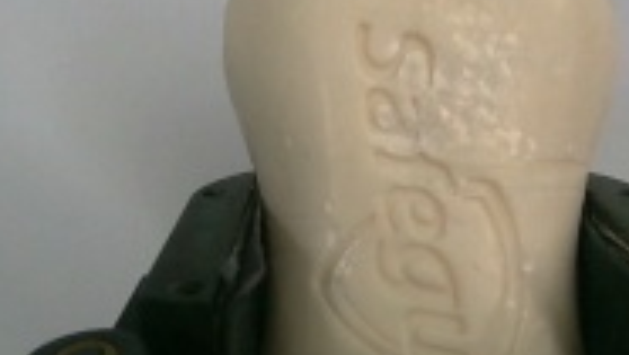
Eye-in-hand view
I'm wondering how far pixel (x=370, y=45) is from pixel (x=55, y=140). (in cm)
11.6 cm

Which lies at the greater depth: pixel (x=272, y=204) or pixel (x=21, y=248)?
pixel (x=21, y=248)

Pixel (x=55, y=76) to pixel (x=272, y=204), how far in cm?
11.2 cm

Identify the one closer to the camera: pixel (x=55, y=76) or pixel (x=444, y=49).
pixel (x=444, y=49)

If I'm looking through this camera, how far away is pixel (x=55, y=140) in cm?
17.7 cm

How far is it from pixel (x=444, y=49) over to pixel (x=21, y=248) in cm?
12.6 cm

